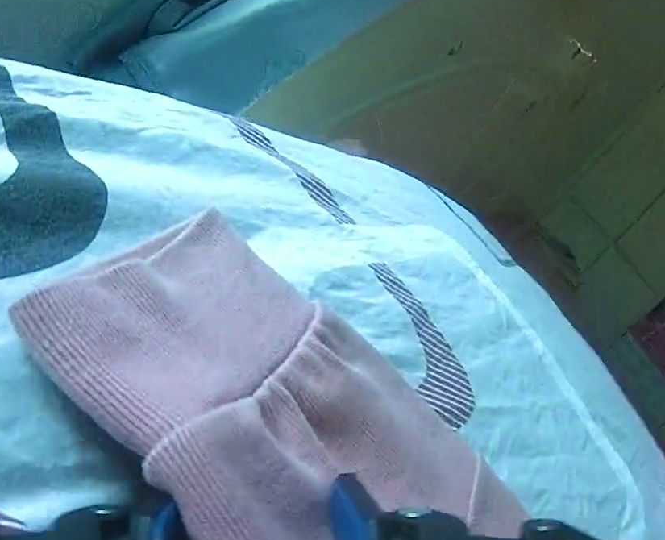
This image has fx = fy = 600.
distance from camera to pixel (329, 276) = 269 millimetres.
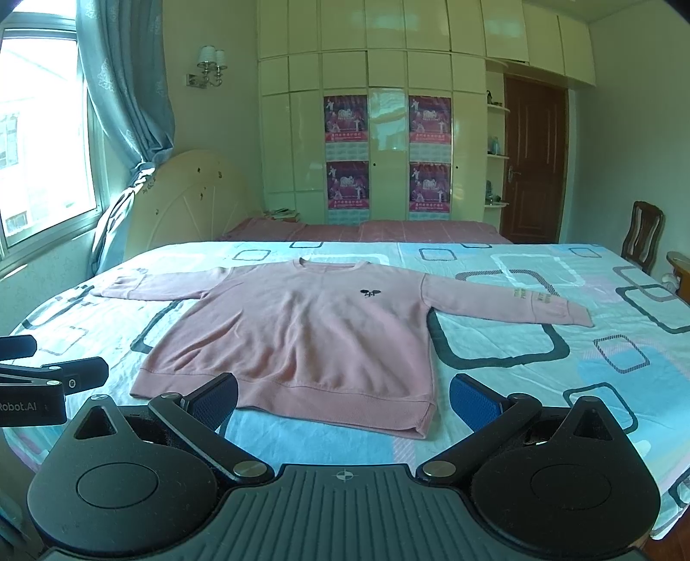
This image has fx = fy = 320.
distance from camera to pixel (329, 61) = 2241 millimetres.
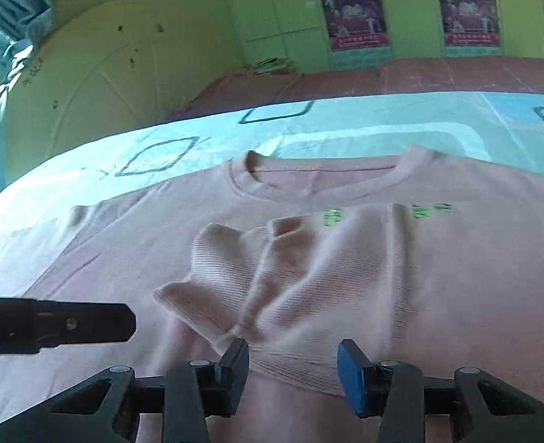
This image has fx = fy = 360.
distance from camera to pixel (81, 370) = 189 millimetres.
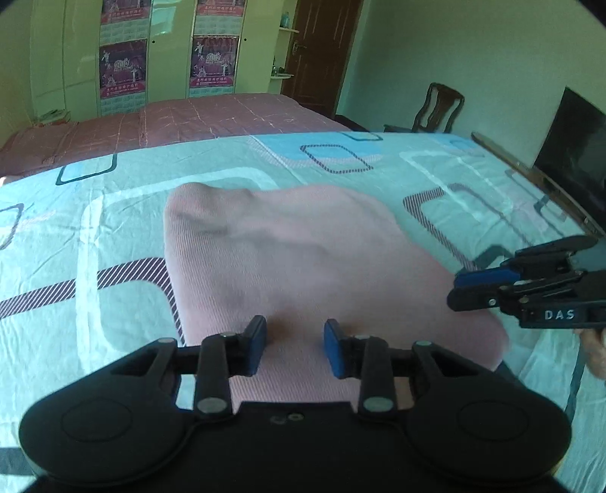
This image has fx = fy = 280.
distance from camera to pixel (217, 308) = 163 millimetres.
